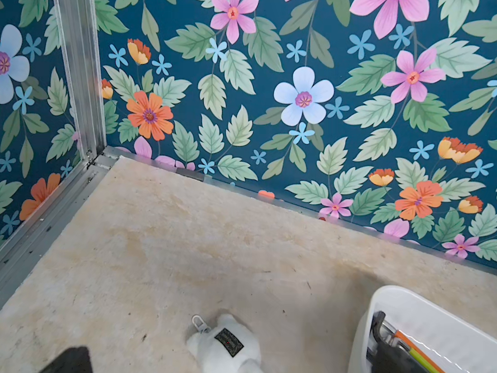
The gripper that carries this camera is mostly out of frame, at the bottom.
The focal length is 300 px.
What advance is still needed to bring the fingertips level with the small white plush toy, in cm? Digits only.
15.6
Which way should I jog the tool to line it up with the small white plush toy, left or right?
left
